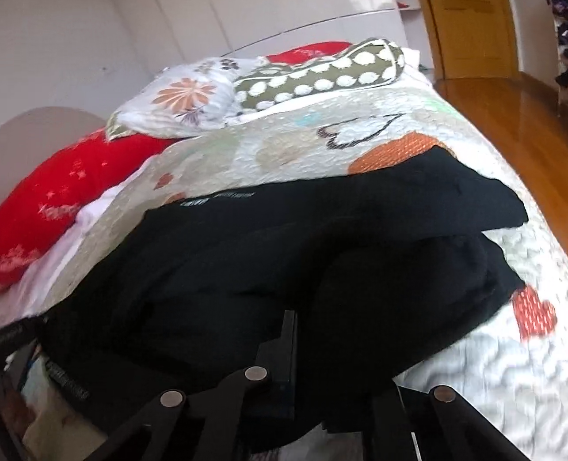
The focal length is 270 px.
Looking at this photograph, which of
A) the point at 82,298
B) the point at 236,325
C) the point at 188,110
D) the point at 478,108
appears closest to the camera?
the point at 236,325

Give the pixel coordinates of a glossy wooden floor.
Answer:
[562,149]

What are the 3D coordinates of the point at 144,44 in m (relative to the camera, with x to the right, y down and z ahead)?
(-1.293, -1.724, 1.829)

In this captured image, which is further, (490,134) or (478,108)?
(478,108)

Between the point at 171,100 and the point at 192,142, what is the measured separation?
0.598 feet

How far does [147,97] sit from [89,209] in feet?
1.227

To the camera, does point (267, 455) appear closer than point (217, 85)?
Yes

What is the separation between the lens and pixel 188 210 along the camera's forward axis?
0.345 metres

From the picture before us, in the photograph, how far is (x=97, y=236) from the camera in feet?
1.583

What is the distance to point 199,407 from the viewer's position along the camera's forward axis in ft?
0.212

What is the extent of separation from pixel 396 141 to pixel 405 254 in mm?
196

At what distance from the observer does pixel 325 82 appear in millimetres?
550

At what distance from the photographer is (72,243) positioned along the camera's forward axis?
1.886ft

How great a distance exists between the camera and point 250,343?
157mm

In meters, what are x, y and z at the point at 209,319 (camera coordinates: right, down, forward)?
(-0.054, 0.063, 0.182)

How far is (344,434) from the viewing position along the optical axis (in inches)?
4.34

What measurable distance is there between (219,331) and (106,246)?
37.5 centimetres

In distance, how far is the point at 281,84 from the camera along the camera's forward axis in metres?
0.581
